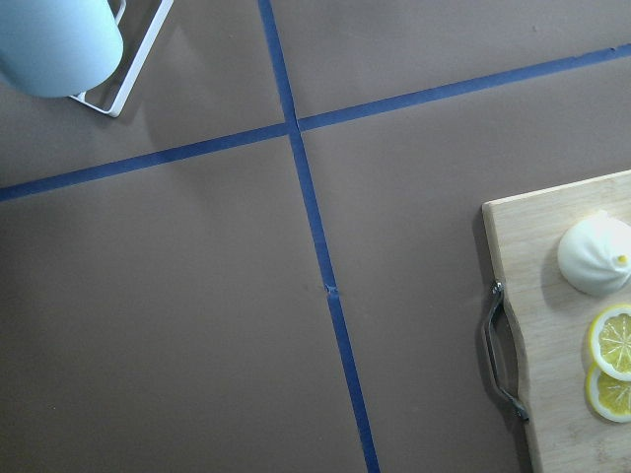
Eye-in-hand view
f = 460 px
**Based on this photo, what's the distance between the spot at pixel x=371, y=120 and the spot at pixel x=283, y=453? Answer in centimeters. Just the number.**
27.7

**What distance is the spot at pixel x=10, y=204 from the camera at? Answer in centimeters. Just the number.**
35.5

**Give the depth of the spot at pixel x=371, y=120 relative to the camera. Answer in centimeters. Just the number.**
36.4

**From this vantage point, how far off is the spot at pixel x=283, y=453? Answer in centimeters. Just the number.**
37.2

